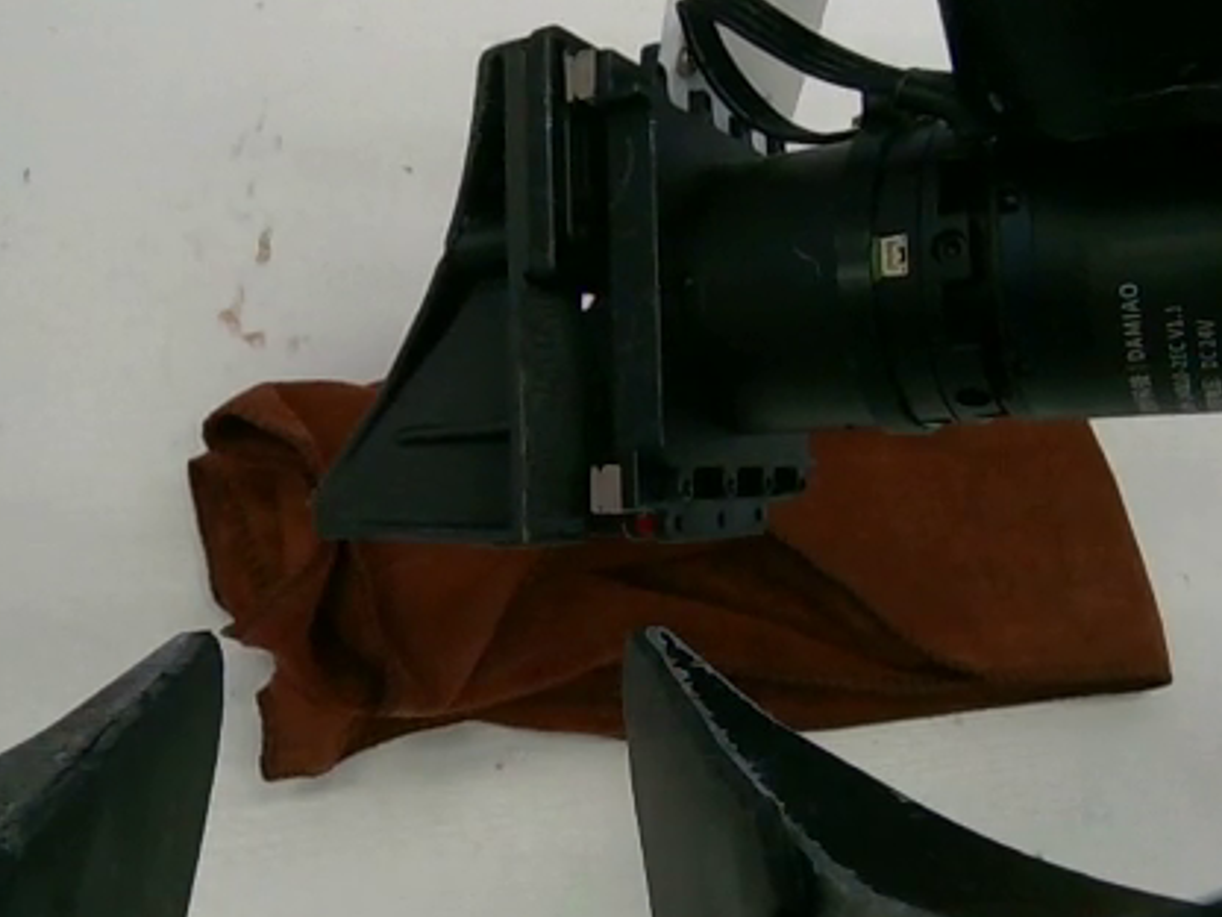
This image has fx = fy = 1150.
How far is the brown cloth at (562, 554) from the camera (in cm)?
41.0
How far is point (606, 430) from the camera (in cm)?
23.4
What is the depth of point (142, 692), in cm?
11.7
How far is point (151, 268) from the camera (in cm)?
44.4
